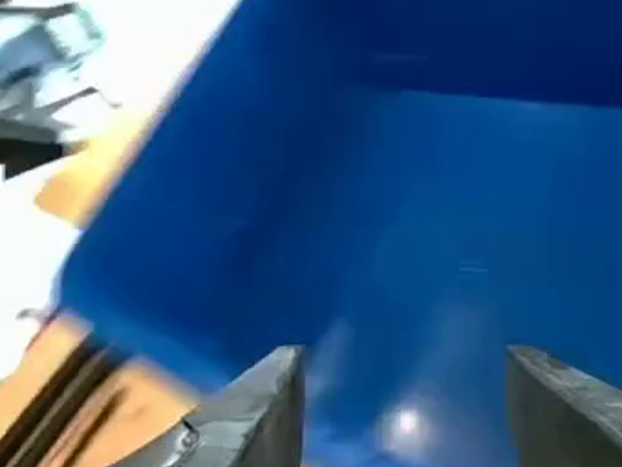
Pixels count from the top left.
Looking through the camera, point (0, 445) is about 76.2 centimeters away.
The photo places point (209, 447) at a depth of 6.7 centimeters.
From the camera's viewpoint, the closer of point (357, 19) and point (366, 334) is point (366, 334).
Point (573, 145) and point (355, 308) sit about 26.0 centimeters from each other.
Looking through the camera, point (573, 145) is about 55.0 centimeters away.
The camera is separated from point (355, 308) by 58.7 centimeters.
